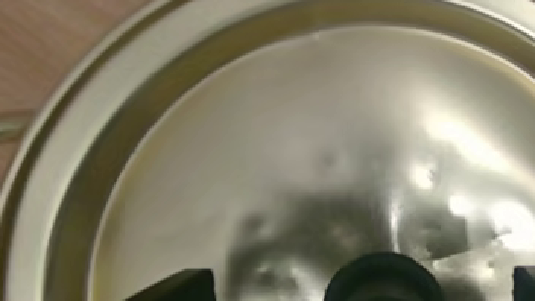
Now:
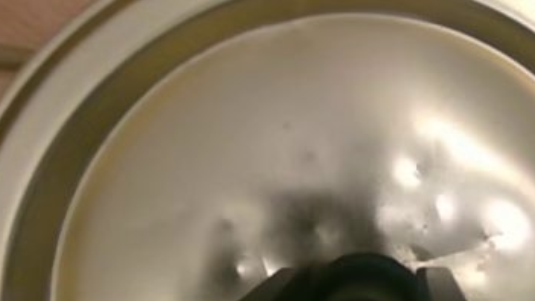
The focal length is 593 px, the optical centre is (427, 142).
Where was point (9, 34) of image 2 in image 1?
[46, 85]
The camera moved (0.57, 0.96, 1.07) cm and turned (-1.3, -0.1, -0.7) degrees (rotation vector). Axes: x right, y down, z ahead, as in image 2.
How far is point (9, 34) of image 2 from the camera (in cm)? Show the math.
Match in image 1: (46, 85)
Lens distortion: small
Corrected for the turn = (46, 85) rotated by (1.3, 0.1, 0.7) degrees = (47, 67)
Disparity in x = 47 − 9 = 38 px
Pixels from centre = 47 − 427 = -380 px
Depth = (focal length × move right − pixels from centre × move ahead) ÷ disparity = (593 × 0.57 − (-380) × 1.07) ÷ 38 = (338.01 − (-406.6)) ÷ 38 = 744.61 ÷ 38 = 19.6 cm
